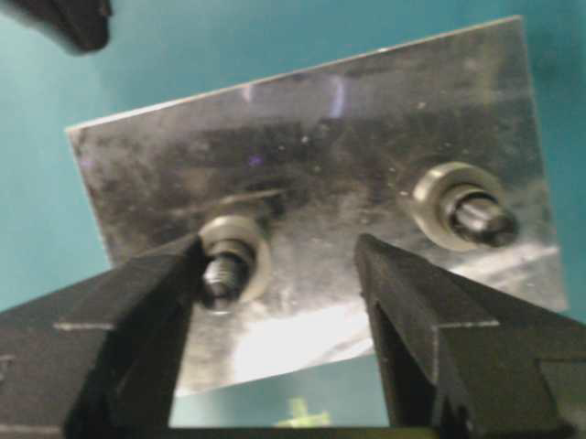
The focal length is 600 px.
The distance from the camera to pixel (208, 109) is 19 cm.
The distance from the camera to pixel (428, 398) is 12 cm.
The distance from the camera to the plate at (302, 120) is 19 cm.
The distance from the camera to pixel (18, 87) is 21 cm.
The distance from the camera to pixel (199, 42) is 21 cm.
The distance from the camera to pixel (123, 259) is 20 cm.
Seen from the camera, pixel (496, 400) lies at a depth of 8 cm.
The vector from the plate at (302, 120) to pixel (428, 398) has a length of 10 cm.
